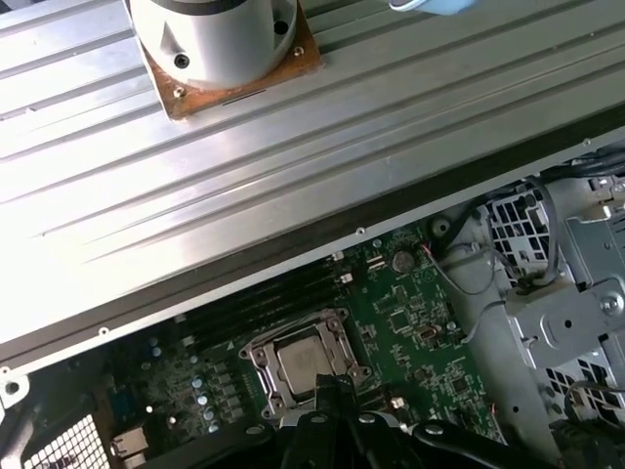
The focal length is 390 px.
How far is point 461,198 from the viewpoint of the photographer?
20.6cm

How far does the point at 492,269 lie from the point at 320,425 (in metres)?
0.31

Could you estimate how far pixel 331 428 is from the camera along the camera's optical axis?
0.334 feet

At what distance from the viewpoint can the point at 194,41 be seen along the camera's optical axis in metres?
0.30

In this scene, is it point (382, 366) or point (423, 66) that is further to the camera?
point (423, 66)

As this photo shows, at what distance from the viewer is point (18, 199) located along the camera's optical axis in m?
0.35

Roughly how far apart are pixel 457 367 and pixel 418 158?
0.653 ft

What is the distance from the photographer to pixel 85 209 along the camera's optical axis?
1.172 ft

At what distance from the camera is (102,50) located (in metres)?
0.37

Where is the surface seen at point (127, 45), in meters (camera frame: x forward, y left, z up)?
(0.368, 0.179, 0.186)

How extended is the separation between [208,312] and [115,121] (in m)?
0.20

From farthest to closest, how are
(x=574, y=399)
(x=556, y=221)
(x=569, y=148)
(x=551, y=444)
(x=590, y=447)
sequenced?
1. (x=551, y=444)
2. (x=574, y=399)
3. (x=590, y=447)
4. (x=556, y=221)
5. (x=569, y=148)

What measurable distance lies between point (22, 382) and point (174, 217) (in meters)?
0.20

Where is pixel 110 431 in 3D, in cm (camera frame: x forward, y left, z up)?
(30.3, 16.0, -15.2)

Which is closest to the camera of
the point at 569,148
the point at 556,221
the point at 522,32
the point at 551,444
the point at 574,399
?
the point at 569,148

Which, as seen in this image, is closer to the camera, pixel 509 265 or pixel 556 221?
pixel 556 221

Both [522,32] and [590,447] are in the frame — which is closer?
[590,447]

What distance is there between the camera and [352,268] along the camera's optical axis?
1.142 feet

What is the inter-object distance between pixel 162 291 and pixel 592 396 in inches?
13.25

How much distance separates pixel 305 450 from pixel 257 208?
291 mm

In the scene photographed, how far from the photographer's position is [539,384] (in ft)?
1.20

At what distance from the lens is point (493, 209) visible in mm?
343

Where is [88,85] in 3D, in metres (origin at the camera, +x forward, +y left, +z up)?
(0.364, 0.214, 0.146)
